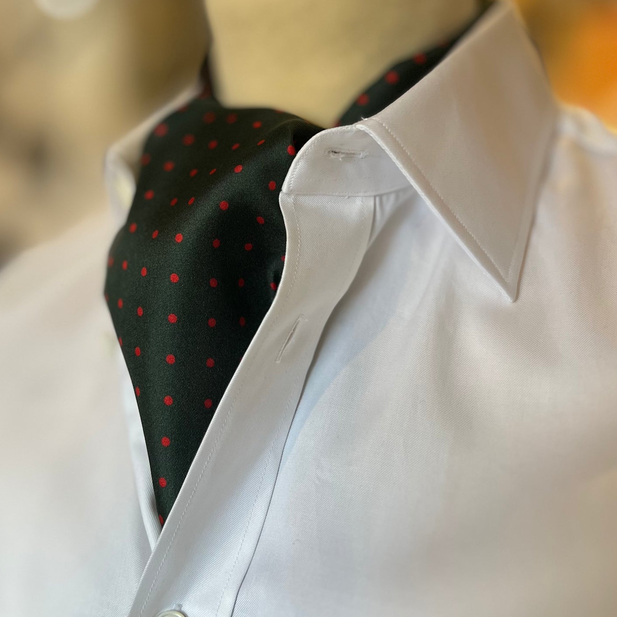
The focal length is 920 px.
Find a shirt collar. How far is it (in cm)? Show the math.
Location: (447, 140)
Edges: (105, 167), (552, 130)
Span in the image = √((552 − 105)² + (167 − 130)²) = 449 px
True span ≈ 16.4 cm
Distance = focal length × true span / span in the image = 920 × 16.4 / 449 = 33.6 cm
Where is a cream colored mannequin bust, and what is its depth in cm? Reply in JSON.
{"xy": [337, 12], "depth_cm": 34.0}
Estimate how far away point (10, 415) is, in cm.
39.7
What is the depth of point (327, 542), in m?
0.304
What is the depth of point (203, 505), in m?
0.305
